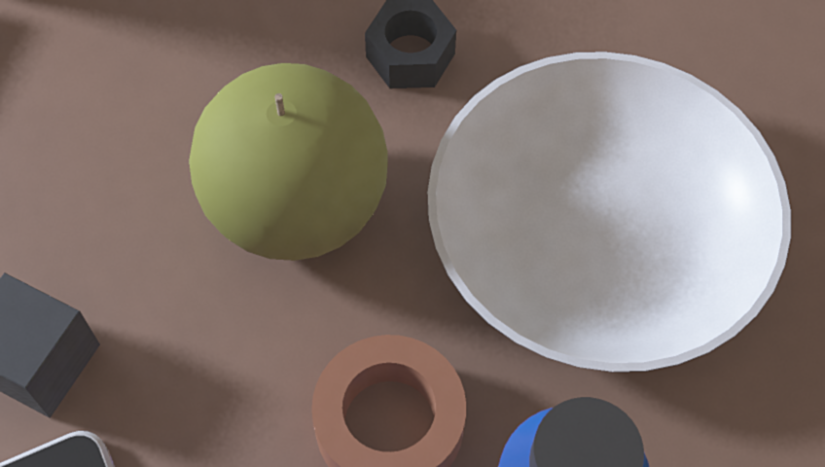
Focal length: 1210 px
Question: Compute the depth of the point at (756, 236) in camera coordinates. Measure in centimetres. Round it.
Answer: 44

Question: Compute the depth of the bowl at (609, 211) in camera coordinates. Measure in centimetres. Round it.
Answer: 46

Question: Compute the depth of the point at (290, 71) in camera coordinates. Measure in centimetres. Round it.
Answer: 43

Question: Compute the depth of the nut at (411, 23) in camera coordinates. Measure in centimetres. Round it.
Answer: 50

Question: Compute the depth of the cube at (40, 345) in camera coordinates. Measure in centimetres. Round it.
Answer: 41

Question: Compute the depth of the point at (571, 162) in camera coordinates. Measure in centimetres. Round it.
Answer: 47

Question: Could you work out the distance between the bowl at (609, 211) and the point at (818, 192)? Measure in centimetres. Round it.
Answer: 8

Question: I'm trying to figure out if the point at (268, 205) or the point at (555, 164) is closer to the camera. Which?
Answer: point at (268, 205)

